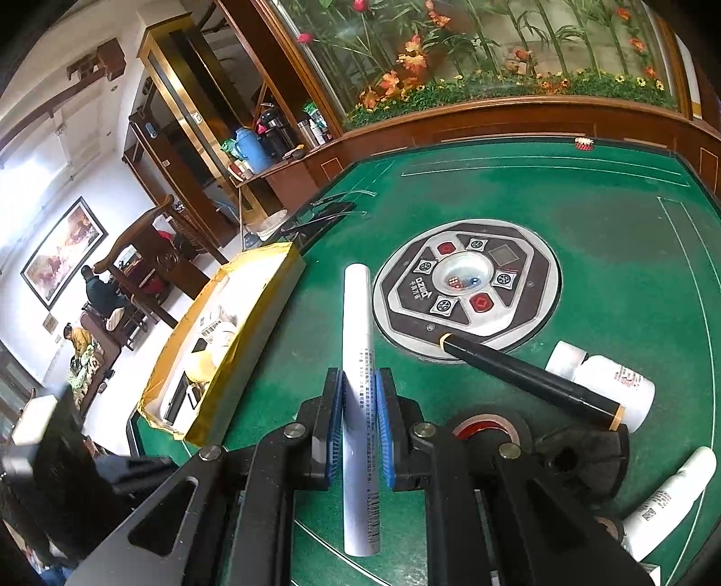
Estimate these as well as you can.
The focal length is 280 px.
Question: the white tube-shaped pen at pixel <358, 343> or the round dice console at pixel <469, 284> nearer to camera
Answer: The white tube-shaped pen sits closer.

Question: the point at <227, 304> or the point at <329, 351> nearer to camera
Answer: The point at <329, 351> sits closer.

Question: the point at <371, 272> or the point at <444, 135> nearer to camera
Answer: The point at <371, 272> sits closer.

